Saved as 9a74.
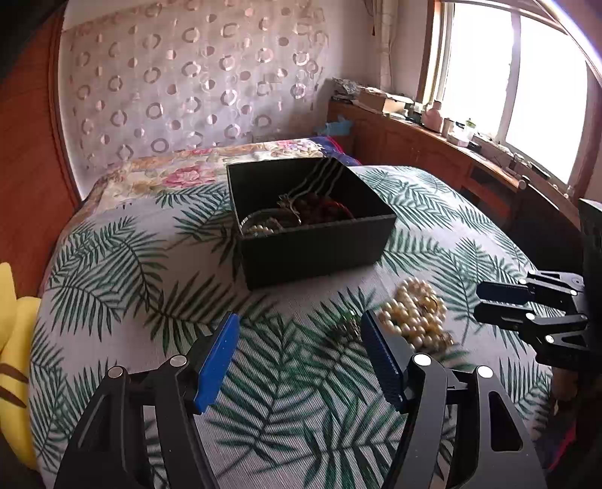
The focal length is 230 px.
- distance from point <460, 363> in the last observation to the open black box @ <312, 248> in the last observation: 6in
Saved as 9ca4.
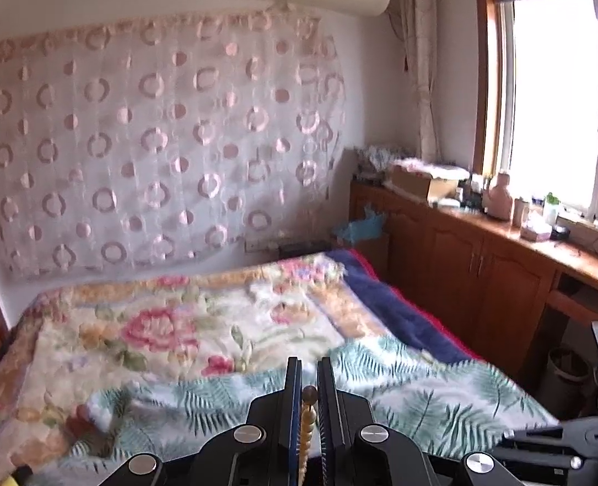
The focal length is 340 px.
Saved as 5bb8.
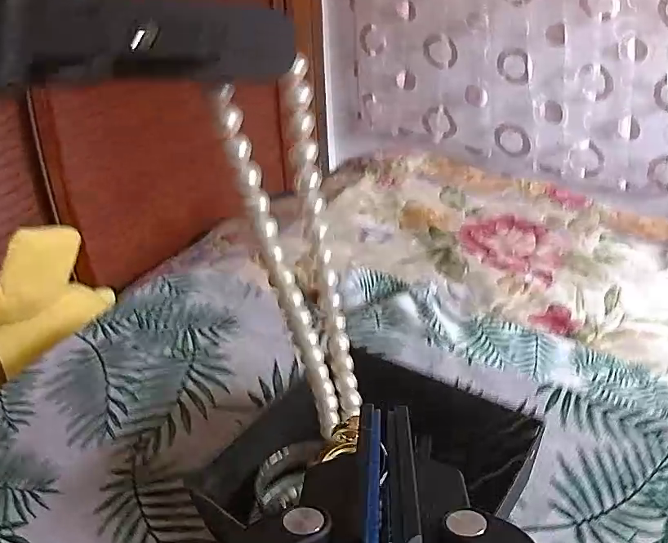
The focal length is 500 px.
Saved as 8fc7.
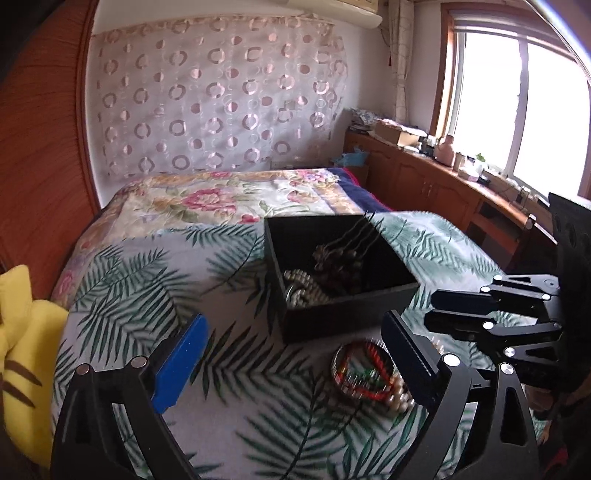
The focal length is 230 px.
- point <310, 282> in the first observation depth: 8in
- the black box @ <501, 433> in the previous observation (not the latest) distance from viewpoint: 9in
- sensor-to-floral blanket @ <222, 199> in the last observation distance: 40in
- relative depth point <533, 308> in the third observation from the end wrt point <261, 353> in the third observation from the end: 8in
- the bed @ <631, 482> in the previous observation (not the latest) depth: 9in
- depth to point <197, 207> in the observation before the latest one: 46in
